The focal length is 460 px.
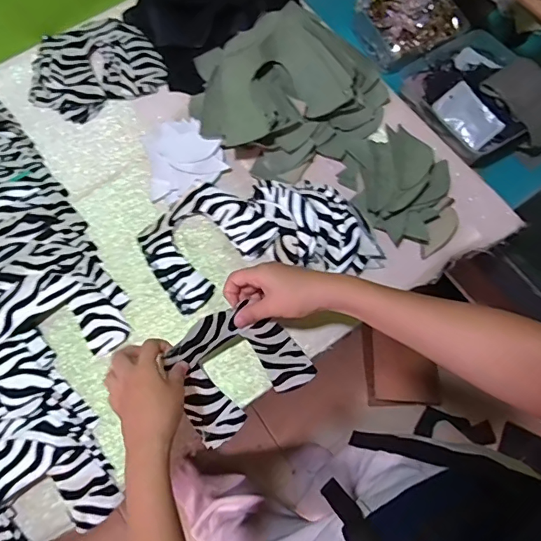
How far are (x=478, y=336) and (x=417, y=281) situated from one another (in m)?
0.206

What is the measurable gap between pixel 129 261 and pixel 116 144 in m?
0.179

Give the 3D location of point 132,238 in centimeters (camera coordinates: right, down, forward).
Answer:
(-17.9, -4.2, 58.0)

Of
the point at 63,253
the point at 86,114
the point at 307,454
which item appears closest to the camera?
the point at 63,253

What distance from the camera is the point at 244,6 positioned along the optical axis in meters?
0.655

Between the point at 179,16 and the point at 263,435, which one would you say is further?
the point at 263,435

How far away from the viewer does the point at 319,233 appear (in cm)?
58.3

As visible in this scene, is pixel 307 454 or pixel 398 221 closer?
pixel 398 221

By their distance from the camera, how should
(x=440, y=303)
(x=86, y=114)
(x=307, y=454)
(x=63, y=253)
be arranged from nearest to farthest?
(x=440, y=303), (x=63, y=253), (x=86, y=114), (x=307, y=454)

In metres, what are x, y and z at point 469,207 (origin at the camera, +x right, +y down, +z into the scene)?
(0.253, -0.085, 0.619)

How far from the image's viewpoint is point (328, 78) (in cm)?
60.4

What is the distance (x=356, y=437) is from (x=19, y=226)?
1.899 feet

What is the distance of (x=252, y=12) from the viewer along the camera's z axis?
65.7cm

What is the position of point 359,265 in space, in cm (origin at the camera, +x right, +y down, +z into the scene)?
(10.7, -0.9, 58.6)

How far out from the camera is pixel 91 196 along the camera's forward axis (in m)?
0.598

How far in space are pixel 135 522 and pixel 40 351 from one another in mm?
253

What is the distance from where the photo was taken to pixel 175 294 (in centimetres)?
56.5

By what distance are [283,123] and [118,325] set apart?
335mm

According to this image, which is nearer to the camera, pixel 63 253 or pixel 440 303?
pixel 440 303

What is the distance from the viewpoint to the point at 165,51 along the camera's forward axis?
2.164 feet

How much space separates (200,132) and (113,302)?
0.821ft

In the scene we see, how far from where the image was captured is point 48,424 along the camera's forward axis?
1.633 feet

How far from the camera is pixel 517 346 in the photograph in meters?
0.392
